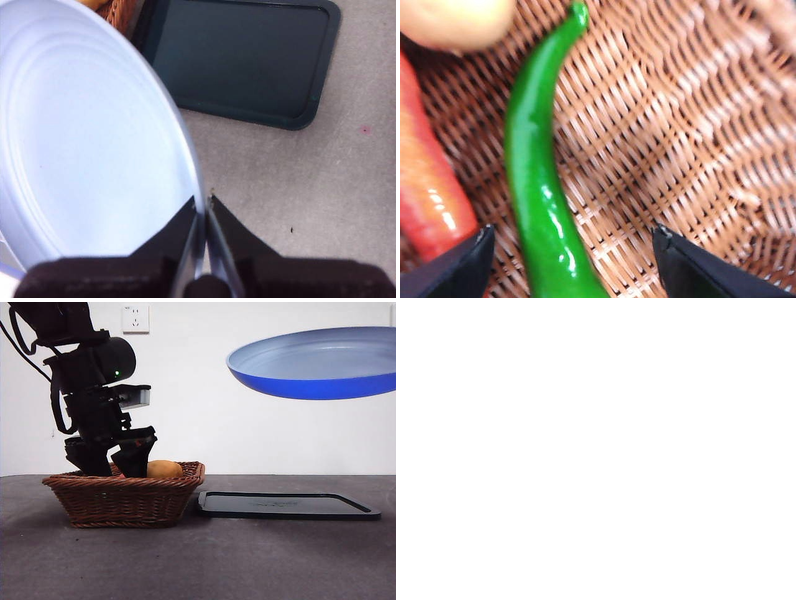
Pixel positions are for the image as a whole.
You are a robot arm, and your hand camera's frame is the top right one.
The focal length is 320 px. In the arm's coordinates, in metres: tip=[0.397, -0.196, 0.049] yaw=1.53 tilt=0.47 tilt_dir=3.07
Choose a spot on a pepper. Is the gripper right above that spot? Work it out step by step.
Pepper: at (538, 192)
Spot straight below the gripper: (574, 234)
Error right in the image ≈ -0.016 m
Error up in the image ≈ 0.018 m
Image right, in the arm's axes = (cos(yaw), sin(yaw)) = (cos(1.53), sin(1.53)) = (0.041, 0.999)
Image up, in the arm's axes = (-sin(yaw), cos(yaw)) = (-0.999, 0.041)
Move = error right * image right + error up * image up = -0.016 * (0.041, 0.999) + 0.018 * (-0.999, 0.041) = (-0.019, -0.015) m
New position = tip + move = (0.397, -0.196) + (-0.019, -0.015) = (0.378, -0.211) m
Length of the move = sqrt((-0.019)^2 + (-0.015)^2) = 0.024 m
Lined up (within 0.02 m)? 0.024 >= 0.02, so no
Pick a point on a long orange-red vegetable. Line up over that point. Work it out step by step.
Long orange-red vegetable: at (401, 142)
Spot straight below the gripper: (574, 234)
Error right in the image ≈ -0.071 m
Error up in the image ≈ 0.039 m
Image right, in the arm's axes = (cos(yaw), sin(yaw)) = (cos(1.53), sin(1.53)) = (0.041, 0.999)
Image up, in the arm's axes = (-sin(yaw), cos(yaw)) = (-0.999, 0.041)
Move = error right * image right + error up * image up = -0.071 * (0.041, 0.999) + 0.039 * (-0.999, 0.041) = (-0.042, -0.069) m
New position = tip + move = (0.397, -0.196) + (-0.042, -0.069) = (0.355, -0.265) m
Length of the move = sqrt((-0.042)^2 + (-0.069)^2) = 0.081 m
Lined up to begin with (within 0.02 m)? 0.081 >= 0.02, so no
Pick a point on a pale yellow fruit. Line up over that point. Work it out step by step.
Pale yellow fruit: at (450, 17)
Spot straight below the gripper: (574, 234)
Error right in the image ≈ -0.048 m
Error up in the image ≈ 0.086 m
Image right, in the arm's axes = (cos(yaw), sin(yaw)) = (cos(1.53), sin(1.53)) = (0.041, 0.999)
Image up, in the arm's axes = (-sin(yaw), cos(yaw)) = (-0.999, 0.041)
Move = error right * image right + error up * image up = -0.048 * (0.041, 0.999) + 0.086 * (-0.999, 0.041) = (-0.088, -0.044) m
New position = tip + move = (0.397, -0.196) + (-0.088, -0.044) = (0.309, -0.240) m
Length of the move = sqrt((-0.088)^2 + (-0.044)^2) = 0.098 m
Lined up to begin with (within 0.02 m)? 0.098 >= 0.02, so no
